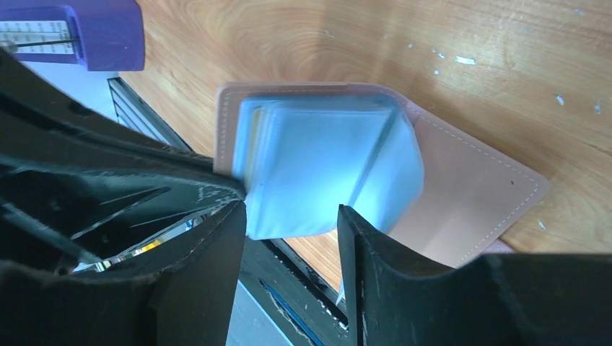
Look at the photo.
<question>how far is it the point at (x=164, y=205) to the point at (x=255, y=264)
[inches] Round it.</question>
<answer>10</answer>
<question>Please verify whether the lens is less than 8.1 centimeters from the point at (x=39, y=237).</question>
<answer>no</answer>
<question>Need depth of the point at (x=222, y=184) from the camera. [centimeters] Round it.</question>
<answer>15</answer>
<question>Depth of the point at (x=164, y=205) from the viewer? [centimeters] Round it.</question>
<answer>15</answer>
